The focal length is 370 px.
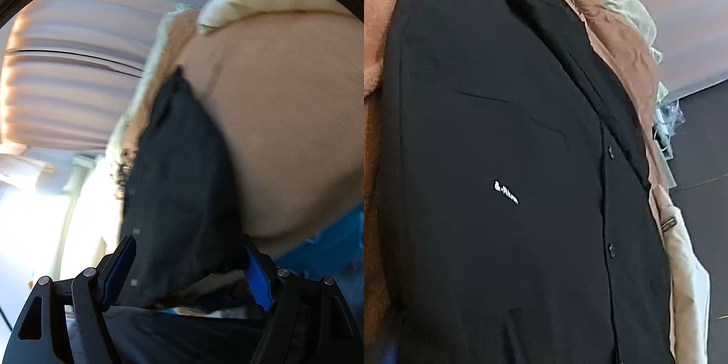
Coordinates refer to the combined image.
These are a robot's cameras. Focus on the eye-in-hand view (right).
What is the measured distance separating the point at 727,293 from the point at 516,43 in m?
1.66

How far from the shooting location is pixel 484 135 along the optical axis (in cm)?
18.2

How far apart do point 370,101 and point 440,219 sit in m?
0.05

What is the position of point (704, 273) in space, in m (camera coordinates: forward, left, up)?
(0.842, -0.405, -0.210)

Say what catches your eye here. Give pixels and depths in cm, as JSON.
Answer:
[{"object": "black button-up shirt", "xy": [515, 177], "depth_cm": 19.3}, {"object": "cream cloth", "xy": [691, 292], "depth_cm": 63.8}]

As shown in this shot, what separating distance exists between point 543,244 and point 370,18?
0.14 meters

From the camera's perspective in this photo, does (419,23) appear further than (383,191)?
Yes

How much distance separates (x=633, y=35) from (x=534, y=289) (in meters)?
1.04

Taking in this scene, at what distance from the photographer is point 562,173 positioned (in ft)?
0.83

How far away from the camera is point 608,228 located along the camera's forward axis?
316 mm

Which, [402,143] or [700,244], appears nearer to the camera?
[402,143]

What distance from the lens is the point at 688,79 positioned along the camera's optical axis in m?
2.05

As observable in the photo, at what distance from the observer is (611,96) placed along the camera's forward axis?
0.54 meters

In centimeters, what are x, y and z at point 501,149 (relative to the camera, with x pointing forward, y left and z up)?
(19.1, 2.3, 1.7)

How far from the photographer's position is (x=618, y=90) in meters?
0.60

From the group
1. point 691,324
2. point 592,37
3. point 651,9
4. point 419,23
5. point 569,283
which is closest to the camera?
point 419,23

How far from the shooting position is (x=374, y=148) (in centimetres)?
12.3

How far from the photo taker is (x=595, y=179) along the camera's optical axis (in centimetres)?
32.4
